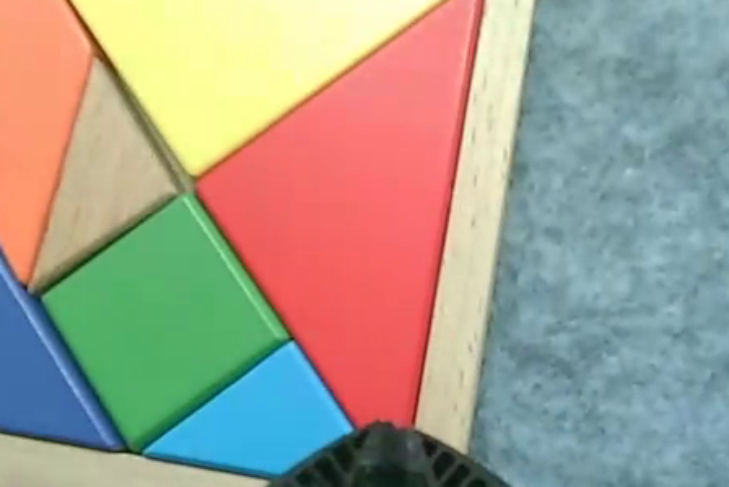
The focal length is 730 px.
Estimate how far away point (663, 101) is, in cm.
13.9
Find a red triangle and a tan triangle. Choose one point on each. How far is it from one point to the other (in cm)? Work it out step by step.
Red triangle: pixel (332, 206), depth ≈ 13.3 cm
Tan triangle: pixel (116, 178), depth ≈ 13.9 cm
Offset in the image plane ≈ 4.2 cm
Depth offset = 13.9 − 13.3 = 0.6 cm
Straight-line distance = √(offset in the image plane² + depth offset²) = √(4.2² + 0.6²) = 4.2 cm
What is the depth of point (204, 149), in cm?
13.8
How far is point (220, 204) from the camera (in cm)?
13.5
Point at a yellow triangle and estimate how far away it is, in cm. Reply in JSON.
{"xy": [223, 31], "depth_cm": 14.1}
